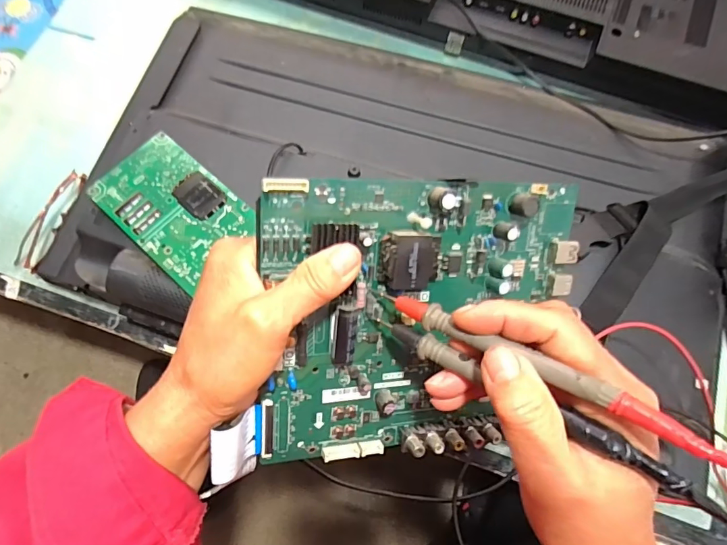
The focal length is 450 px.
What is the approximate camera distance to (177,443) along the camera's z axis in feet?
0.710

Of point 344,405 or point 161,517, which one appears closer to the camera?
point 161,517

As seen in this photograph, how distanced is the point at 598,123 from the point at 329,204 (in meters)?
0.429

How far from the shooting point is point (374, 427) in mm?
288

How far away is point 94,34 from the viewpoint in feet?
2.027

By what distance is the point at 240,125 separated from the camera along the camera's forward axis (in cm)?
51.4

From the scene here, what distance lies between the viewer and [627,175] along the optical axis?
51.1 cm

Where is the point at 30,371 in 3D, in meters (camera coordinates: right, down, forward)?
(-0.574, 0.171, 0.730)

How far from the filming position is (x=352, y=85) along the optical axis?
54.0 cm

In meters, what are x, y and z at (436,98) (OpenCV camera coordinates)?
(0.084, -0.206, 0.541)

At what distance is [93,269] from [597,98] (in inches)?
25.19

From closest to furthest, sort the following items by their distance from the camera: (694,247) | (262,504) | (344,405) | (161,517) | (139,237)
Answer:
1. (161,517)
2. (344,405)
3. (139,237)
4. (694,247)
5. (262,504)

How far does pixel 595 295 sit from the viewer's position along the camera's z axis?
445 mm

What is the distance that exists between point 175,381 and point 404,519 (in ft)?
2.022

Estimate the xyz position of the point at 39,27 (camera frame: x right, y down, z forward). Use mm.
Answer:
(-471, -355, 616)

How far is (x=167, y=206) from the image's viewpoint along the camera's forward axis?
1.454 ft

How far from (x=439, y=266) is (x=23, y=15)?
0.749 meters

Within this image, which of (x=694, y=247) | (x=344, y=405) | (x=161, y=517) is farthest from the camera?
(x=694, y=247)

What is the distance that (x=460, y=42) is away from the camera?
1.949 feet

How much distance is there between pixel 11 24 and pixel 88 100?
0.197 m

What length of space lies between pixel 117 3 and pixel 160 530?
716 millimetres

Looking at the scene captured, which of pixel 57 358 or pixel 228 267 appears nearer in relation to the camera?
pixel 228 267

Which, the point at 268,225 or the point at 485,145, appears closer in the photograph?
the point at 268,225
